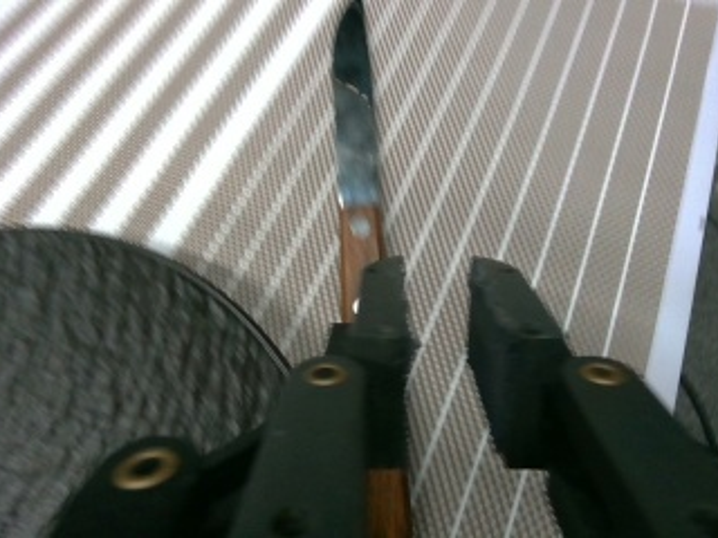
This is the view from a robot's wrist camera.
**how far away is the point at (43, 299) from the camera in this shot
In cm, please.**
14.4 cm

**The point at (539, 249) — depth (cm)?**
15.5 cm

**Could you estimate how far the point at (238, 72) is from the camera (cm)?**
20.1 cm

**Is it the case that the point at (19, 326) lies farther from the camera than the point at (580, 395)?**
yes

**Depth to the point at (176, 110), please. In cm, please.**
19.6 cm

